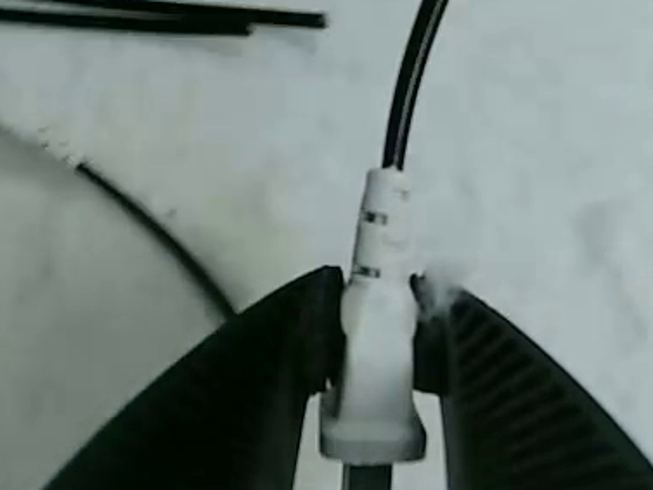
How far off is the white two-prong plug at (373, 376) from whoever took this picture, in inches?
It's about 4.9 inches away.

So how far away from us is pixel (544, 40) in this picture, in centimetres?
Close to 23.5 centimetres.

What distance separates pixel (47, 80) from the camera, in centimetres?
The depth is 26.1 centimetres.

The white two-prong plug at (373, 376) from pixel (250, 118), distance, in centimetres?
It's about 13.7 centimetres.

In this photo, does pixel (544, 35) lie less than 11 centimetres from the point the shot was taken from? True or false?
False

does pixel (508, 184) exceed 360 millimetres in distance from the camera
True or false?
False

